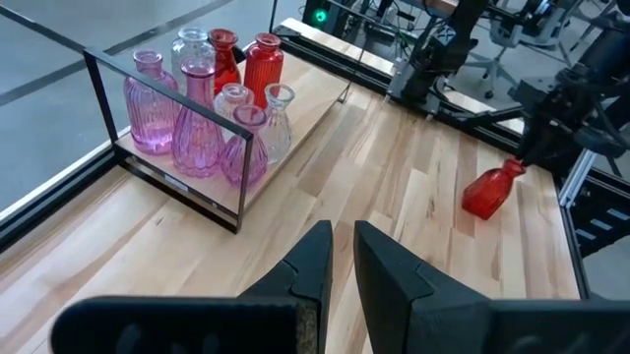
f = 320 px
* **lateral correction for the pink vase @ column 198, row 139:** left
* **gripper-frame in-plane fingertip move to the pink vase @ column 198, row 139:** 6.1 in to the left, 1.2 in down
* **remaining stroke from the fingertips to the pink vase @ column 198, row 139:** 11.1 in
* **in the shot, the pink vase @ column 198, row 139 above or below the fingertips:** above
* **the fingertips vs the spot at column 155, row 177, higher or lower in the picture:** lower
